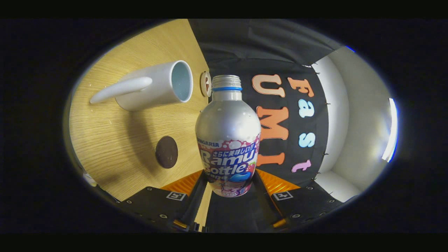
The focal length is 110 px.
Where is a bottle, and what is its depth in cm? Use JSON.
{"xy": [228, 123], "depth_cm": 8.4}
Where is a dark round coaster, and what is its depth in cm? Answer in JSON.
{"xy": [167, 146], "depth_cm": 24.6}
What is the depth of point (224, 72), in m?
0.712
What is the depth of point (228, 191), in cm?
11.7
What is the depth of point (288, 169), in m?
0.806
